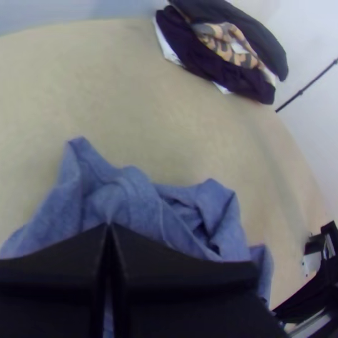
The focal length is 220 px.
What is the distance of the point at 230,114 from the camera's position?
1.345 feet

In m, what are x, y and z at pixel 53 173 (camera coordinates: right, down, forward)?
(-0.112, 0.004, 0.190)

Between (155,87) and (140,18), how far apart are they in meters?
0.254

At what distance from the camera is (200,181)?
289mm

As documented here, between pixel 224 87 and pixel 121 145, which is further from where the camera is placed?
pixel 224 87

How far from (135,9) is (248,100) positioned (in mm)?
421

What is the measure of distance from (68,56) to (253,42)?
1.172 ft

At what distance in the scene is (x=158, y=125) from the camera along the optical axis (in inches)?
11.42

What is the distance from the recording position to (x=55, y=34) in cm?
27.2

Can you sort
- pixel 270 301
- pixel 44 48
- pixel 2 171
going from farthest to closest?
pixel 270 301
pixel 44 48
pixel 2 171

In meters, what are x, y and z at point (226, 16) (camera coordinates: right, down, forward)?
(0.133, -0.286, 0.331)

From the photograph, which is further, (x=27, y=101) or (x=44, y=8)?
(x=44, y=8)

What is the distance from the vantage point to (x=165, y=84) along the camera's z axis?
34.2 cm

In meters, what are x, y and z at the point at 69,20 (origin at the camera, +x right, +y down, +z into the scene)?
(-0.218, -0.378, 0.403)

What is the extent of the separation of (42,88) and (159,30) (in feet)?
1.002

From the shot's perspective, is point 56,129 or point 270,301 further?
point 270,301

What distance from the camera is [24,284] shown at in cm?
3.3

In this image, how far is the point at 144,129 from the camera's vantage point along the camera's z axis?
27.4 cm

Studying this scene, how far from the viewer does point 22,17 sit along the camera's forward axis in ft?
0.975

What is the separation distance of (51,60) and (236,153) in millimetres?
326

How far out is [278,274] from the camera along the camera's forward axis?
0.317m

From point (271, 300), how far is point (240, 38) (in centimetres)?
46.2

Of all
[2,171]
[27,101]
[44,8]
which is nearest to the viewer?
[2,171]
